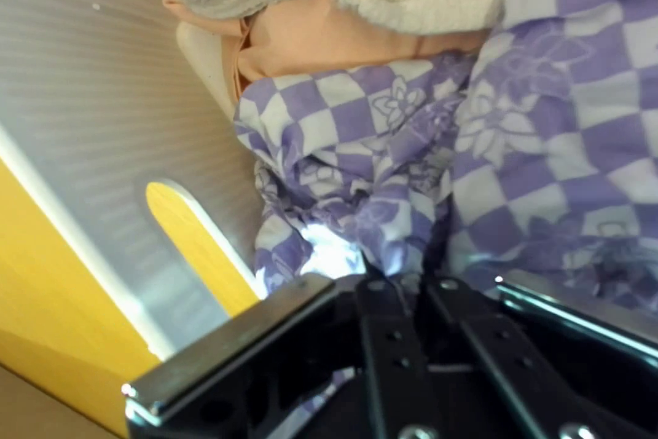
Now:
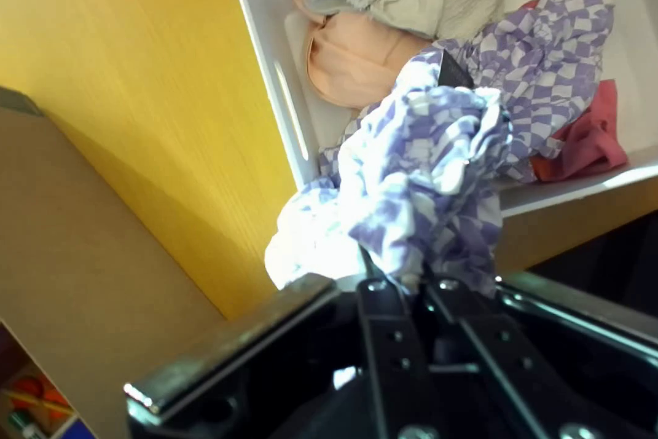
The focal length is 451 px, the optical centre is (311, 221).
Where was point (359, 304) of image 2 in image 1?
on the gripper
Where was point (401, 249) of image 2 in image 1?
moved
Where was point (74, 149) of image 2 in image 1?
out of view
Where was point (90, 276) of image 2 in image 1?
out of view
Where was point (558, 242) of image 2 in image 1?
out of view
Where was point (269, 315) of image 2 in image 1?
on the gripper
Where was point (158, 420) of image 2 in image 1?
on the gripper
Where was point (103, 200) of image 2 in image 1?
[6, 423]
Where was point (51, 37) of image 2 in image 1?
out of view
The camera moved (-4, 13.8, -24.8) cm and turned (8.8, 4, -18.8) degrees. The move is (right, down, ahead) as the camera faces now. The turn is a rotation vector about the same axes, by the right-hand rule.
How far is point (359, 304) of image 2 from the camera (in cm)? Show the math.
Match in image 1: it moves with the camera, so can't triangulate
Estimated depth ≈ 11.8 cm
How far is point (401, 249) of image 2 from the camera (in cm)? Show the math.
Match in image 1: it moved, so can't triangulate
Estimated depth ≈ 14.4 cm
